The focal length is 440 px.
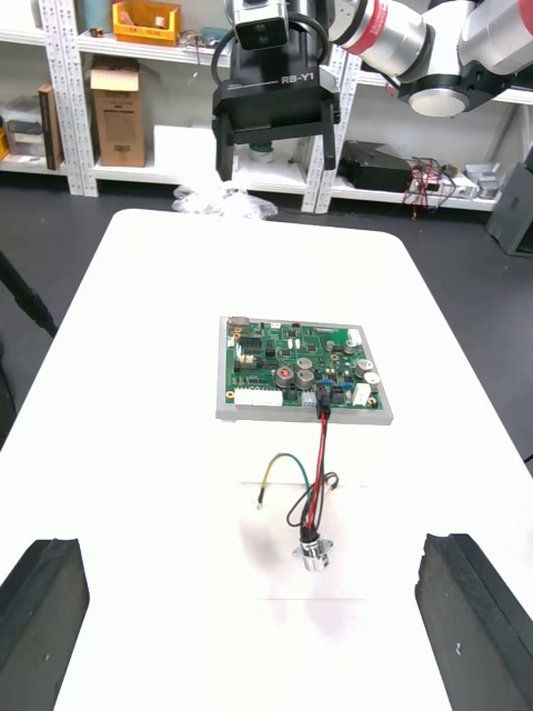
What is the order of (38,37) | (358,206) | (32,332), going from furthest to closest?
(358,206)
(38,37)
(32,332)

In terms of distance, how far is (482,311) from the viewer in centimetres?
223.4

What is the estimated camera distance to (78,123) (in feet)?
7.556

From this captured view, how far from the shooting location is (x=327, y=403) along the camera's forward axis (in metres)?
0.480

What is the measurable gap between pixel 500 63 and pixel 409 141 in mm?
2734

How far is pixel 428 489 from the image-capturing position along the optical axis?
1.992 feet

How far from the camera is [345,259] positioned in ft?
3.511

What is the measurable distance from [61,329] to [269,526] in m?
0.489

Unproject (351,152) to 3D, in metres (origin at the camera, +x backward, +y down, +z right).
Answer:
(-2.830, -1.314, 0.578)

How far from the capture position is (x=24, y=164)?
2429 millimetres

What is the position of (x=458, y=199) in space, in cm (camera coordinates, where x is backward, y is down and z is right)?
(-290.6, -103.8, 131.1)

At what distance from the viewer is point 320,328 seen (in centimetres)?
59.5

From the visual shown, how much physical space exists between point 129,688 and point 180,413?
1.100ft

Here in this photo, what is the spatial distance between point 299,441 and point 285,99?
439 mm

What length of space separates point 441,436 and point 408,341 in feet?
0.748

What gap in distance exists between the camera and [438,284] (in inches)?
92.84

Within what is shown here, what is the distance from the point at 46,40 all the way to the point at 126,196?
0.799 m

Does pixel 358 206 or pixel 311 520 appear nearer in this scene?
pixel 311 520

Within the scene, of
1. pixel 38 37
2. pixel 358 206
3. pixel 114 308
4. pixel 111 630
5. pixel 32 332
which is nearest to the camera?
pixel 111 630

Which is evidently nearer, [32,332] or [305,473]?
[305,473]

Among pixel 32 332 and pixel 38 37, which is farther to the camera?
pixel 38 37

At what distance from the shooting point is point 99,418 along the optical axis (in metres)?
0.625

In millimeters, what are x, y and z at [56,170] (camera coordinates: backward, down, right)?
(-2431, -1033, -1163)
